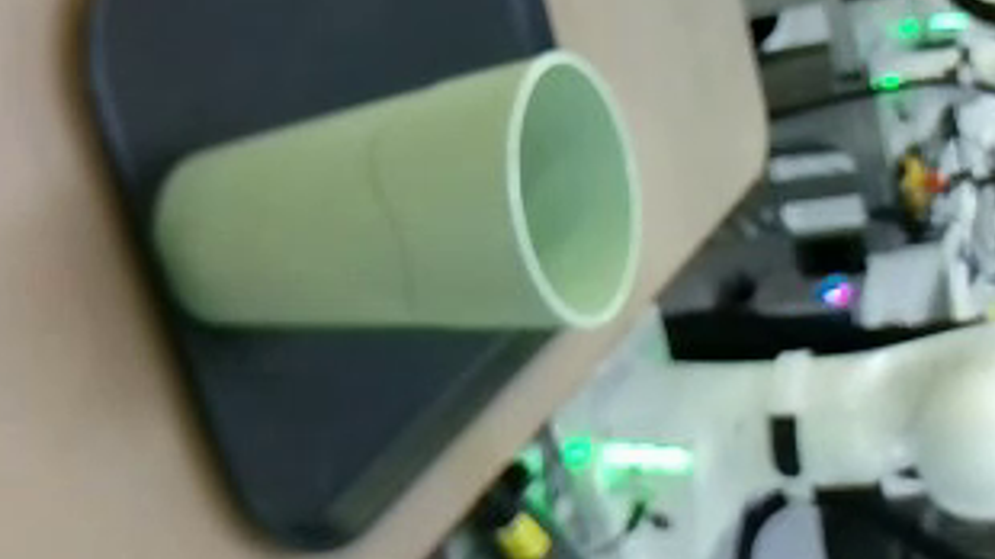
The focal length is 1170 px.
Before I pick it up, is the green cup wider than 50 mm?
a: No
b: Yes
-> b
